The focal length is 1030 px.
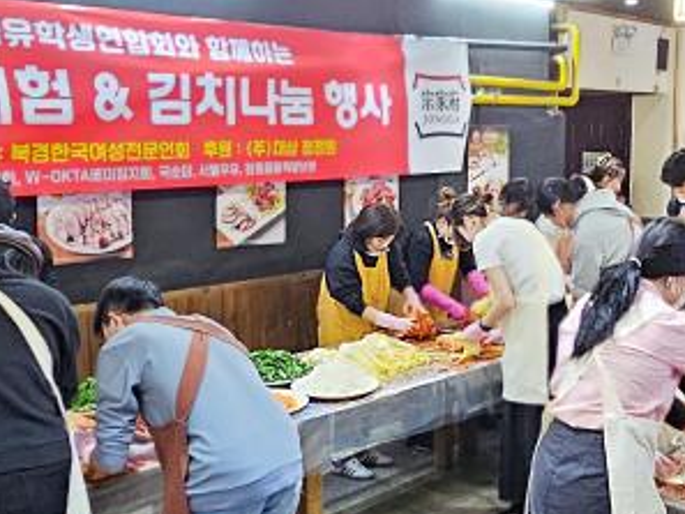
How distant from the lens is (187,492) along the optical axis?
3141mm

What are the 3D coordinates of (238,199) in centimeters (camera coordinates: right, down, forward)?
(-61, -35, 634)

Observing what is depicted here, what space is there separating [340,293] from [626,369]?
2.94 meters

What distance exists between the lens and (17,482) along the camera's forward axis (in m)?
2.83

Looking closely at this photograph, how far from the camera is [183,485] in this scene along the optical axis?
3139 millimetres

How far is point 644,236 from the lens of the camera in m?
2.91

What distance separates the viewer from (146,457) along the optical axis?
12.0 ft

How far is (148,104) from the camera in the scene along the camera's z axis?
5.61 m

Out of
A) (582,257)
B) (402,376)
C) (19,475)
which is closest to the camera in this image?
(19,475)

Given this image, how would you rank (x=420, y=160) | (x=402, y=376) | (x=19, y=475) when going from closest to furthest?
1. (x=19, y=475)
2. (x=402, y=376)
3. (x=420, y=160)

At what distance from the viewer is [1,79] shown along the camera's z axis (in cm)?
506

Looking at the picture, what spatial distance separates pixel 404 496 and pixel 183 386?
3074 millimetres

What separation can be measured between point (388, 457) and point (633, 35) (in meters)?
5.96

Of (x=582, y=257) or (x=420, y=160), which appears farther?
(x=420, y=160)

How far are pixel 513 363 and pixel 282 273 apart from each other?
7.07 ft

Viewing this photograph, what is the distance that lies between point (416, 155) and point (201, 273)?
1.81 meters

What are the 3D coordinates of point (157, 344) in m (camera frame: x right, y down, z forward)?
(-0.52, 0.25, 3.01)

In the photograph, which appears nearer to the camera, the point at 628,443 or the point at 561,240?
the point at 628,443

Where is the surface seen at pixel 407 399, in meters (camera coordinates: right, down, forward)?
(0.29, 0.65, 4.67)

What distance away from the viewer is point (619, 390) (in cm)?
284

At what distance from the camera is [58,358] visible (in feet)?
9.77

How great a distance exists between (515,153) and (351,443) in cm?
442
